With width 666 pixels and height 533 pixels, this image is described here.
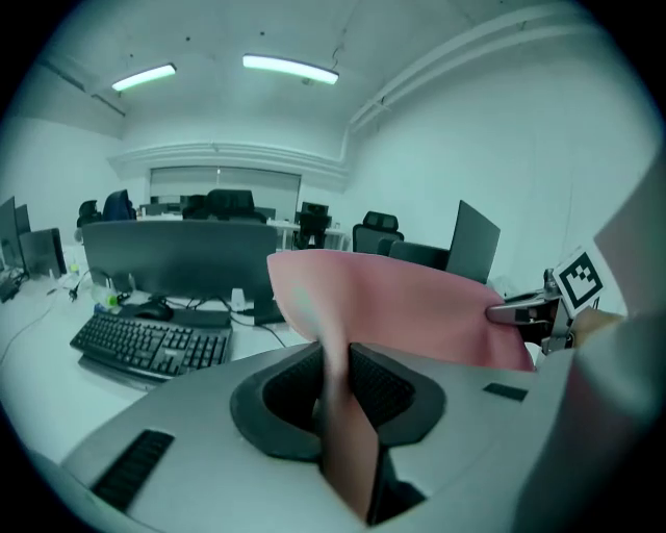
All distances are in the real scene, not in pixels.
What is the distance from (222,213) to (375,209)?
2128 mm

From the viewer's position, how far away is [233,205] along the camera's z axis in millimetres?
926

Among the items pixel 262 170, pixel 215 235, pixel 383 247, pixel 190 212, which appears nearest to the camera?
pixel 215 235

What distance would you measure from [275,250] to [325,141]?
11.106 feet

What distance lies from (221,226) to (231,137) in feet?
10.945

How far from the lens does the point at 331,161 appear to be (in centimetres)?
263.2

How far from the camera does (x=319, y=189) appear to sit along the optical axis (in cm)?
325.8

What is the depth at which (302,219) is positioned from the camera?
2.480 metres

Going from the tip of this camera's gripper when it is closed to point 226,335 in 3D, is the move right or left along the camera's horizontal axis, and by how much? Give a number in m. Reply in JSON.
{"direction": "left", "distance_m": 0.238}

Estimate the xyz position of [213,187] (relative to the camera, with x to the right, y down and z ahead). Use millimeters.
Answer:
(-2533, -1648, 2638)

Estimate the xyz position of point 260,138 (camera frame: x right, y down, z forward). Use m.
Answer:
(-1.391, -2.415, 2.343)

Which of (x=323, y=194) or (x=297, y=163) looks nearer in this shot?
(x=297, y=163)

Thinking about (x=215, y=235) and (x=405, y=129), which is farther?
(x=405, y=129)

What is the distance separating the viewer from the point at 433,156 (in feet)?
4.485

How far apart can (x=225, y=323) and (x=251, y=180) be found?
11.463 ft

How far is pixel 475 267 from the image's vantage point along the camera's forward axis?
64.5 cm

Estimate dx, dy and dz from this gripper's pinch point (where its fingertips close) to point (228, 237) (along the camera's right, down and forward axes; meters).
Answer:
(-0.299, -0.131, 0.272)

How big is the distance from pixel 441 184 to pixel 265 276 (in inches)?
70.35

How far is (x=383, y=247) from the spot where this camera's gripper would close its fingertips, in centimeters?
53.0

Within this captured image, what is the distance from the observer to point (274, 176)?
295.8 cm

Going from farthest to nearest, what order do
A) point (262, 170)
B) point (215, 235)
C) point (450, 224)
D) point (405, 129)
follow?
1. point (262, 170)
2. point (405, 129)
3. point (450, 224)
4. point (215, 235)

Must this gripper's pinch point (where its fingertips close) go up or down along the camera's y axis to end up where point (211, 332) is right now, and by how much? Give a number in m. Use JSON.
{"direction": "down", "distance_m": 0.093}

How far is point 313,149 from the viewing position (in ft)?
8.935

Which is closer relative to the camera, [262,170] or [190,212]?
[190,212]

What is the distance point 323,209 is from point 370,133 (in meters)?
1.887

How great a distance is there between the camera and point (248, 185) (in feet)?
9.381

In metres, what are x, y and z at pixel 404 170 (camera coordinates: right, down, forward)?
(0.937, -1.279, 1.805)
